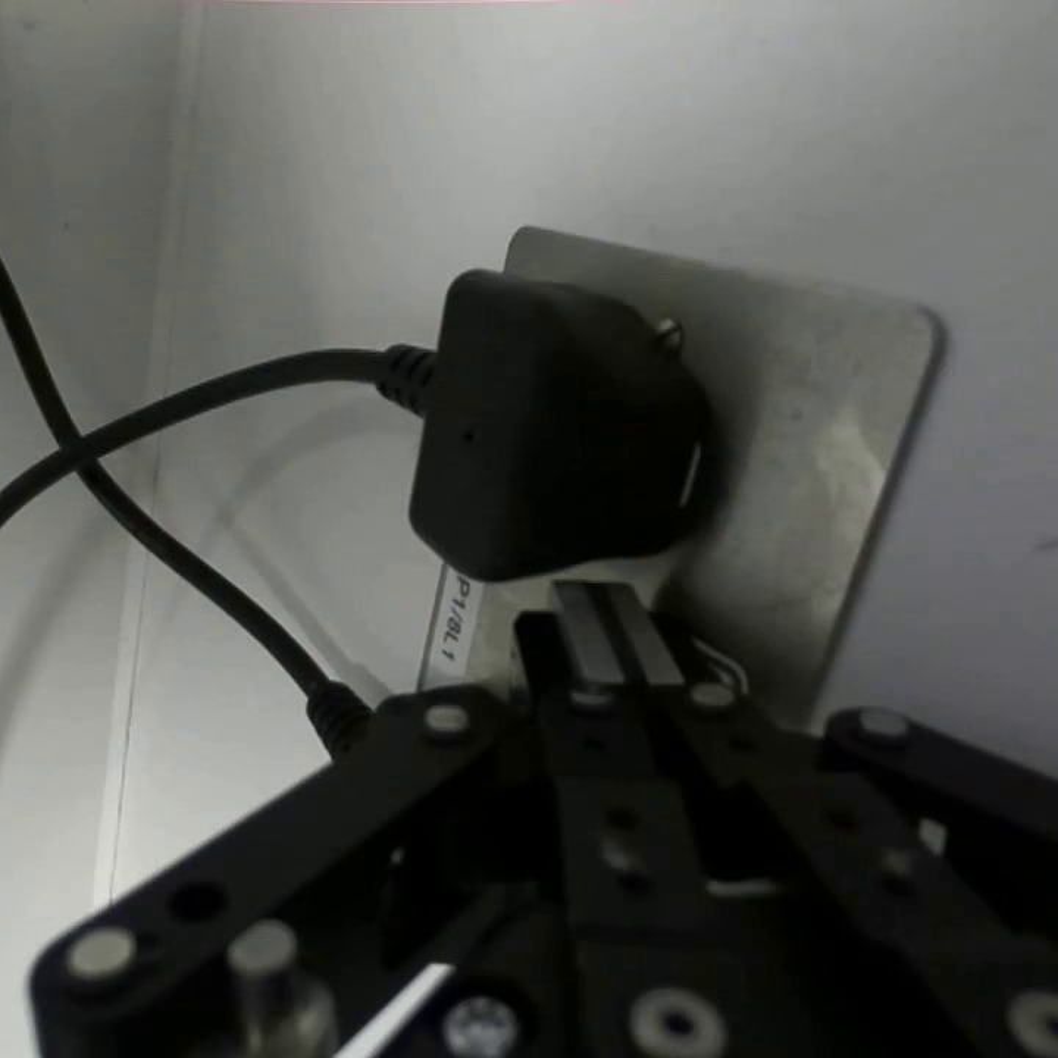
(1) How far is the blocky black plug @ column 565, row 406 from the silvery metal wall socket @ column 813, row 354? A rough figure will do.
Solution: About 4 cm
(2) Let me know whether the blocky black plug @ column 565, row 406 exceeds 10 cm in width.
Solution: No
